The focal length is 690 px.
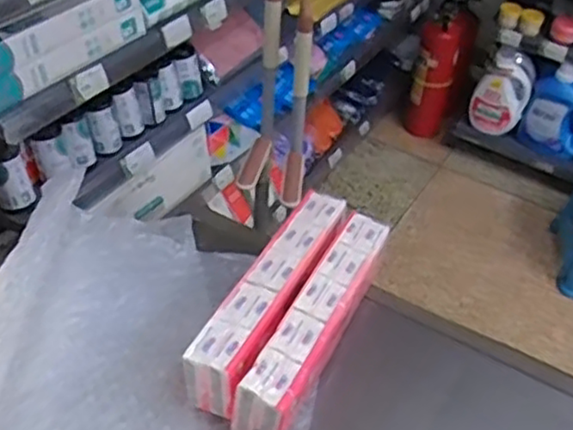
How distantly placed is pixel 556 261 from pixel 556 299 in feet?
0.61

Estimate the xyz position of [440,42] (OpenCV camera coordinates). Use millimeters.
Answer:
(556, -619, 2481)

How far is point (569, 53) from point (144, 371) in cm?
196.1

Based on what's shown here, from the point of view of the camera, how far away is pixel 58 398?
64.5cm

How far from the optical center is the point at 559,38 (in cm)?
224.4

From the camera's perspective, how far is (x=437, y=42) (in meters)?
2.48

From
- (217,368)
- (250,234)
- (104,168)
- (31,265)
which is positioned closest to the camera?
(217,368)

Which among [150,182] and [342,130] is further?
[342,130]

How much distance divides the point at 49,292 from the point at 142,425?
0.598 feet

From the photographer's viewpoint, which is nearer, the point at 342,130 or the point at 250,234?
the point at 250,234

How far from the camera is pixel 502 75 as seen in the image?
239.6 cm

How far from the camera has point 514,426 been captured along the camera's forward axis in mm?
685

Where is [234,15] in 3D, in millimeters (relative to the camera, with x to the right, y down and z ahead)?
(-115, -444, 1575)

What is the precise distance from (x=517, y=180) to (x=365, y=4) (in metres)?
0.78

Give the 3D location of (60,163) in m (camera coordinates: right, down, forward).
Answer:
(-0.388, -0.087, 1.222)

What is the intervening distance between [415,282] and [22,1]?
1351 mm

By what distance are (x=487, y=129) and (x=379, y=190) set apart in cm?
50.2

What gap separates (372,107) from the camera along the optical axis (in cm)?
242.7

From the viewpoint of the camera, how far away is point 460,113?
251.8cm

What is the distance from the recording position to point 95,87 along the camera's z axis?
118.4 cm

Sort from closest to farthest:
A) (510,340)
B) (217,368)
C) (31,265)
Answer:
(217,368) < (31,265) < (510,340)

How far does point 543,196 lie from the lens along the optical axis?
7.582ft

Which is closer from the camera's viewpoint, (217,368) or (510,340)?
(217,368)
